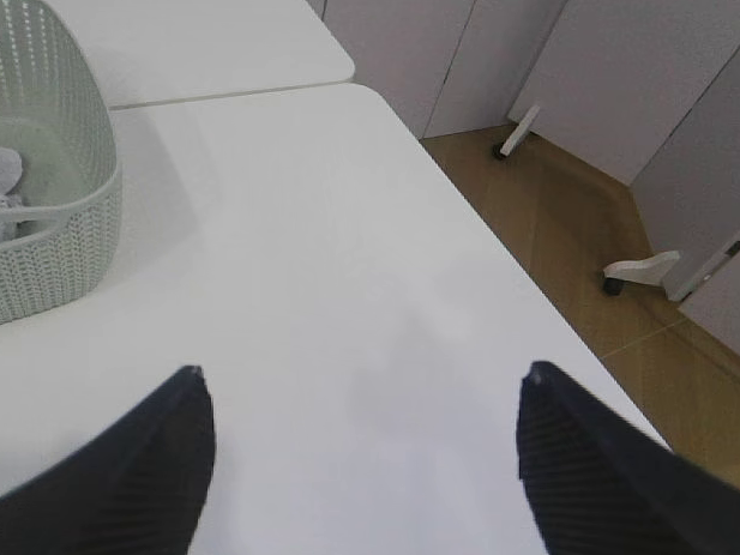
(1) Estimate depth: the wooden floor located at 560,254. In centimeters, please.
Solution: 149.8cm
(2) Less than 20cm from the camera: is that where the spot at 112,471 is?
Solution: Yes
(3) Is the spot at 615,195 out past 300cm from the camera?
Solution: No
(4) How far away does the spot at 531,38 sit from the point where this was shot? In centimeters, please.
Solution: 157.6cm
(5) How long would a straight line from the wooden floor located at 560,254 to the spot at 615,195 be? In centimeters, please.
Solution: 34.7cm
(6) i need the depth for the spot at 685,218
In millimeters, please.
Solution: 1402mm
